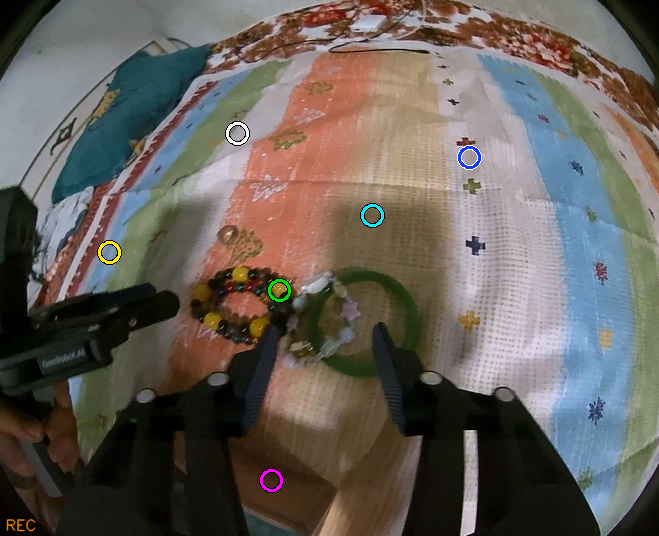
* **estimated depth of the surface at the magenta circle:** 0.124 m
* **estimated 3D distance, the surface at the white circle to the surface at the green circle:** 0.260 m
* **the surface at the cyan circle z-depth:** 0.200 m
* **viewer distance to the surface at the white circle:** 0.309 m
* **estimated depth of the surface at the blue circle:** 0.199 m
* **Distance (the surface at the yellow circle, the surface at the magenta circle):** 0.380 m
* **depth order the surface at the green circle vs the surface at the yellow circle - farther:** the surface at the yellow circle
